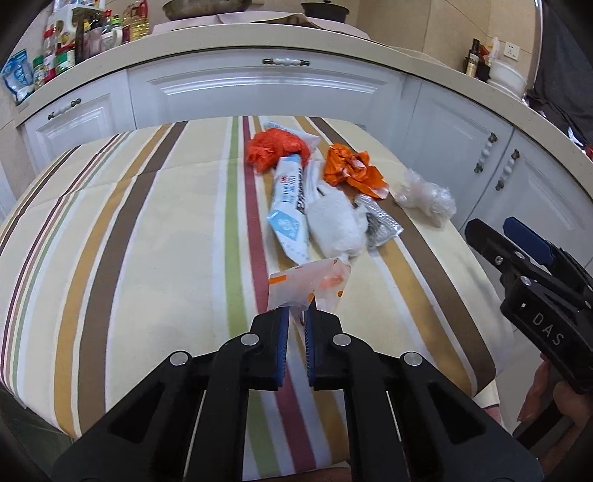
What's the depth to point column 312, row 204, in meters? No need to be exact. 0.18 m
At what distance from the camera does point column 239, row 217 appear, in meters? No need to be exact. 0.21 m
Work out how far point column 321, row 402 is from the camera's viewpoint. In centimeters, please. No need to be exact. 11 cm
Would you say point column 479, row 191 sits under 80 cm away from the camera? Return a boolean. true
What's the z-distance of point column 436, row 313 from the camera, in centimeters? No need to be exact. 15 cm
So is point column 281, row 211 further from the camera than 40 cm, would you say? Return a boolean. false
